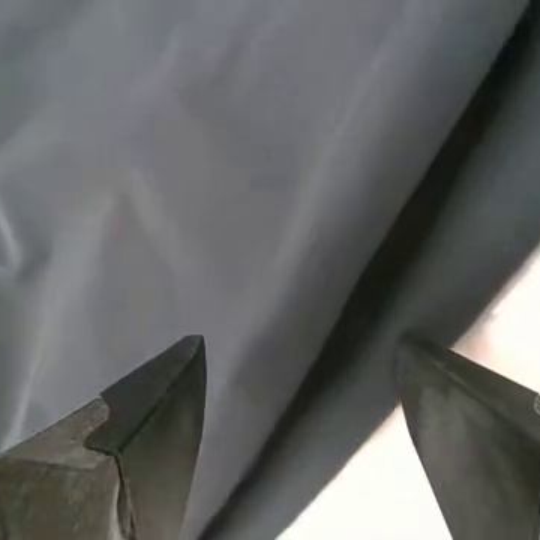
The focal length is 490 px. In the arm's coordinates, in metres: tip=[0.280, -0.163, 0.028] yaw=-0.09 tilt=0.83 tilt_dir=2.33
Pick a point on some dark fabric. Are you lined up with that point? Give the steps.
Dark fabric: at (171, 150)
Going straight down, the gripper lands at: (345, 358)
Offset right in the image ≈ -0.051 m
Offset up in the image ≈ 0.066 m
Image right, in the arm's axes = (cos(yaw), sin(yaw)) = (cos(-0.09), sin(-0.09)) = (0.996, -0.090)
Image up, in the arm's axes = (-sin(yaw), cos(yaw)) = (0.090, 0.996)
Move = offset right · image right + offset up · image up = -0.051 · (0.996, -0.090) + 0.066 · (0.090, 0.996) = (-0.045, 0.070) m
Target = tip + move = (0.280, -0.163) + (-0.045, 0.070) = (0.235, -0.093) m
Distance to move = √((-0.045)² + 0.070²) = 0.083 m
Lined up (within 0.02 m)? 0.083 ≥ 0.02, so no
